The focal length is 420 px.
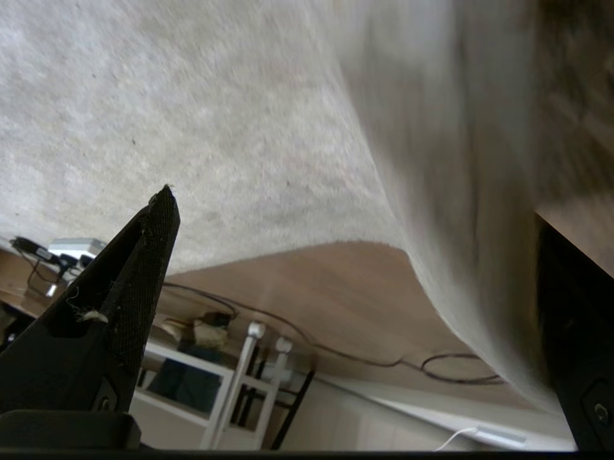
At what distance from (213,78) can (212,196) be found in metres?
0.196

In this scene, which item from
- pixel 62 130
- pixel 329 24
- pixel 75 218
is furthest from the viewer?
pixel 75 218

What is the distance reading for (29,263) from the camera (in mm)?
1202

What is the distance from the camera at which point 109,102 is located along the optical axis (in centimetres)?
36.5

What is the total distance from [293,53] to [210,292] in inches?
32.24

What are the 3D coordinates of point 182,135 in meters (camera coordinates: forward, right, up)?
(0.379, -0.115, 0.086)

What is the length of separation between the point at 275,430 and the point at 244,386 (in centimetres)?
57.5

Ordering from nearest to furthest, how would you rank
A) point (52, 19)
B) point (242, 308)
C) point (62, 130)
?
point (52, 19)
point (62, 130)
point (242, 308)

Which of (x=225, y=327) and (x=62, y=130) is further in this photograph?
(x=225, y=327)

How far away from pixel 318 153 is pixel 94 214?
1.599ft

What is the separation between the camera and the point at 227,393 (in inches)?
40.06

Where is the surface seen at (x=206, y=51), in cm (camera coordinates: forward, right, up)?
(27.8, -6.8, 11.9)

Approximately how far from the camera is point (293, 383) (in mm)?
1639

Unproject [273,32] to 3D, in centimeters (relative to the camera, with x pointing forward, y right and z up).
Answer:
(25.0, -2.1, 11.8)

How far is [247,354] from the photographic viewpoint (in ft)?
3.532

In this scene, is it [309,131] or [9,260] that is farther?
[9,260]

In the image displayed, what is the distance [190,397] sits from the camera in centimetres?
117.2

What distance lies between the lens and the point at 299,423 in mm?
1612

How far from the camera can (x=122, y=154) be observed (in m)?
0.451

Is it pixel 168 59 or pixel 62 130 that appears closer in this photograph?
pixel 168 59

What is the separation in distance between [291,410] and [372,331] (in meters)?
0.913

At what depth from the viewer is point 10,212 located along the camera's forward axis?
2.675ft

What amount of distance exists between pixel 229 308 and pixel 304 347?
303 mm
